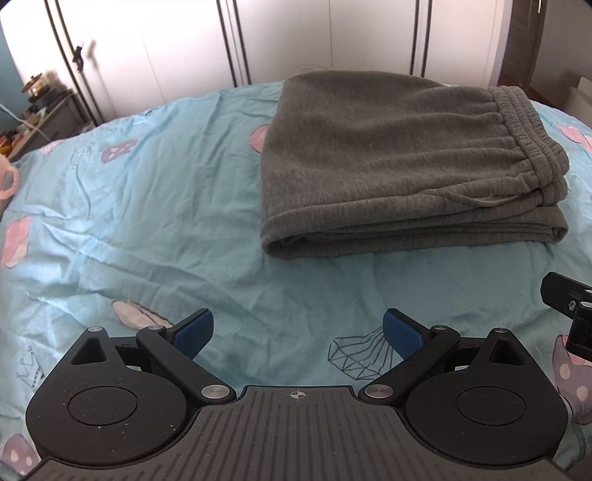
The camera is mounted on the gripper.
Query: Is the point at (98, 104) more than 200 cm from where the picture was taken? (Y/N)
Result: N
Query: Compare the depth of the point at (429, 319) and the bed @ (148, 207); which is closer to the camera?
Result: The point at (429, 319) is closer to the camera.
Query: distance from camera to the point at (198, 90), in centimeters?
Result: That's 107.7 cm.
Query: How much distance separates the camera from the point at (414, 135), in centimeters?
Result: Maybe 25.2 cm.
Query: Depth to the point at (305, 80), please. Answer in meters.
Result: About 0.285 m from the camera.
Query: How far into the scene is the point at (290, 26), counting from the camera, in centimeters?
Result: Around 86.9 cm.
